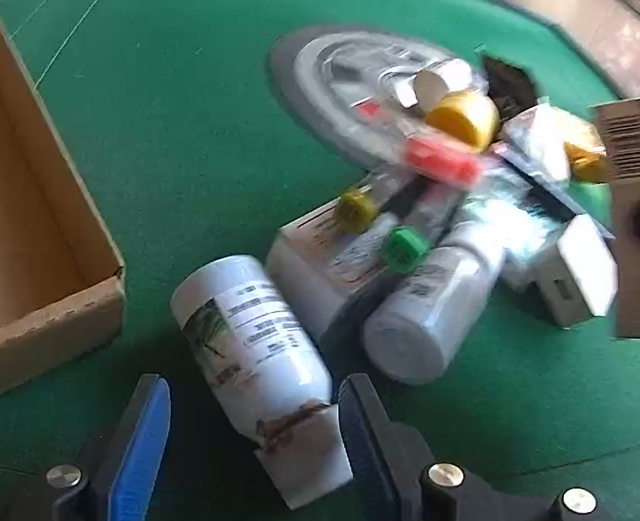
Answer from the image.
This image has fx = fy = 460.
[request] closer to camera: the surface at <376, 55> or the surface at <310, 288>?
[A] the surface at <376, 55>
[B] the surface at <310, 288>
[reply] B
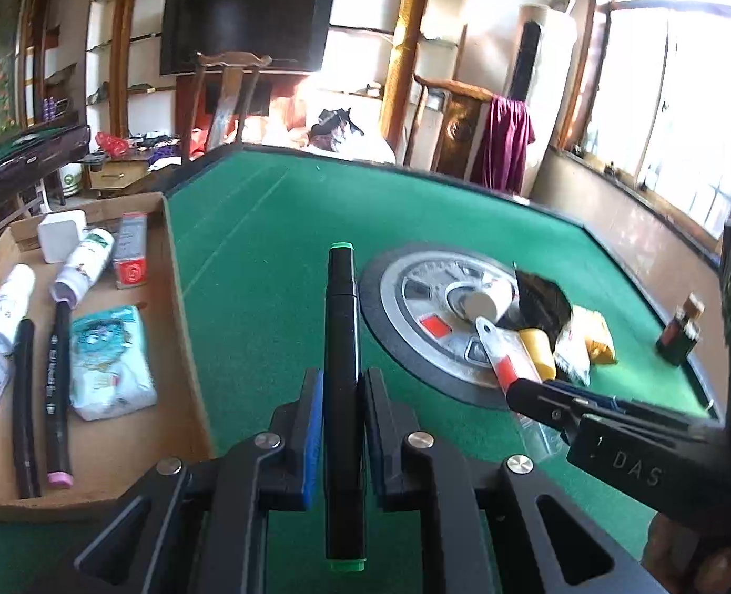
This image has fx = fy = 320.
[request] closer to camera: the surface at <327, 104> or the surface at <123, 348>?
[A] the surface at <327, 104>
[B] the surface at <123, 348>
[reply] B
